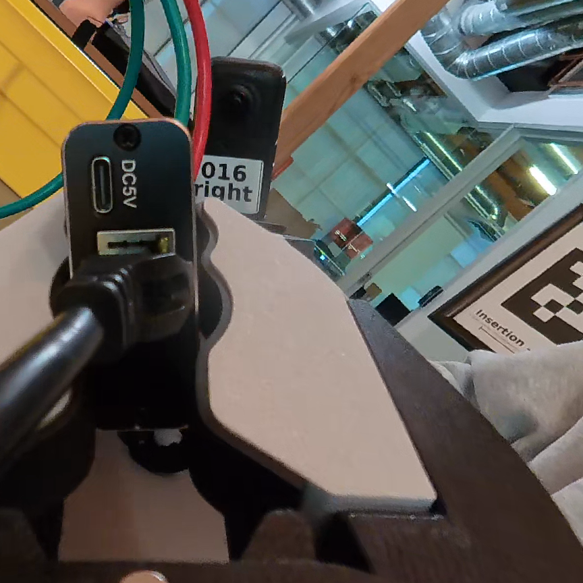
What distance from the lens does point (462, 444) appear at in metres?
0.08

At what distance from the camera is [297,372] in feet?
0.27

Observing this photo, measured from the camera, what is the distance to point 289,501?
2.75 inches

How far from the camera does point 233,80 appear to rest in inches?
10.39

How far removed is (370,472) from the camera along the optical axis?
7.3cm

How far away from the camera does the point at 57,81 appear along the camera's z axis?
0.34 metres

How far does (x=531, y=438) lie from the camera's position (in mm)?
422

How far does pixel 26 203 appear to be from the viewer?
8.29 inches
